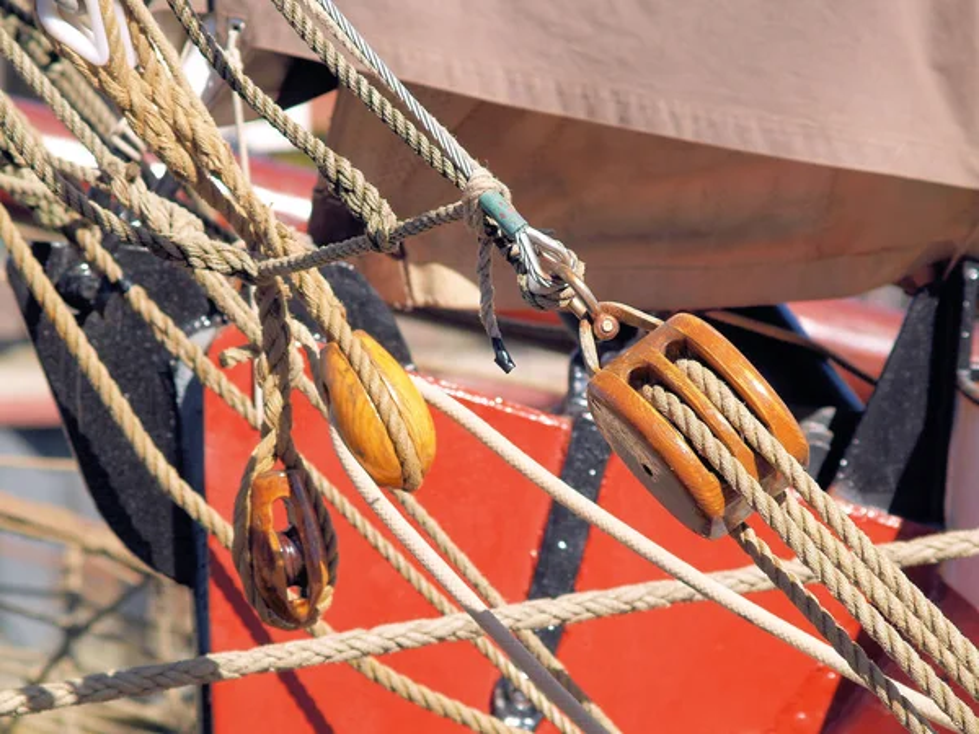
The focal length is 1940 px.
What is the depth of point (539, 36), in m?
2.211
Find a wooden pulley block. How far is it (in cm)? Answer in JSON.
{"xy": [668, 442], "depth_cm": 162.4}
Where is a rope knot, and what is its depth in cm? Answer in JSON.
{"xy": [475, 194], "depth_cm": 167.9}
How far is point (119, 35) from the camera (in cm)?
183.0
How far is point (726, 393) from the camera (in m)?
1.632
